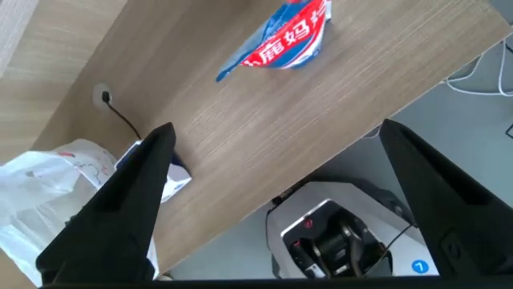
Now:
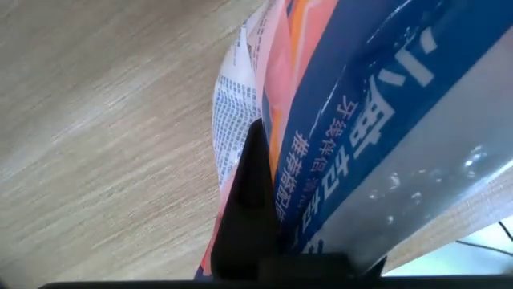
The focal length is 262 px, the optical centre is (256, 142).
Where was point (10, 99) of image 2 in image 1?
[178, 70]
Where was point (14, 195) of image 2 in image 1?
[178, 113]
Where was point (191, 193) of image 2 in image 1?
[246, 96]
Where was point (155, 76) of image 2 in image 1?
[227, 47]
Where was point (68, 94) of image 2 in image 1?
[197, 63]
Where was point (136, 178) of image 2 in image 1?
[223, 94]
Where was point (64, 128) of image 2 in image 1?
[196, 78]
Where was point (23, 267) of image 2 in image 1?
[180, 149]
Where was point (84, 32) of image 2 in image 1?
[202, 37]
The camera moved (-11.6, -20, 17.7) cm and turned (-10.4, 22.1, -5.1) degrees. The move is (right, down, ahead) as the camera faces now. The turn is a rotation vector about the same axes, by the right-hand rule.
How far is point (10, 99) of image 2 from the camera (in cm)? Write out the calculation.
Match in image 1: (178, 70)
Lens distortion: small
Without the rotation = (178, 70) rotated by (10.4, -22.1, 5.1) degrees = (45, -24)
Shift in y = -24 − 99 = -123 px
Pixels from centre = -24 − 142 = -166 px
Depth = (focal length × move down − pixels from centre × move ahead) / shift = (262 × (-20) − (-166) × 17.7) / (-123) = (-5240 − (-2938.2)) / (-123) = -2301.8 / (-123) = 18.7 cm
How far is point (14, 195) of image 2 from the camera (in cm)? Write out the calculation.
Match in image 1: (178, 113)
Lens distortion: small
Without the rotation = (178, 113) rotated by (10.4, -22.1, 5.1) degrees = (45, 36)
Shift in y = 36 − 195 = -159 px
Pixels from centre = 36 − 142 = -106 px
Depth = (focal length × move down − pixels from centre × move ahead) / shift = (262 × (-20) − (-106) × 17.7) / (-159) = (-5240 − (-1876.2)) / (-159) = -3363.8 / (-159) = 21.2 cm
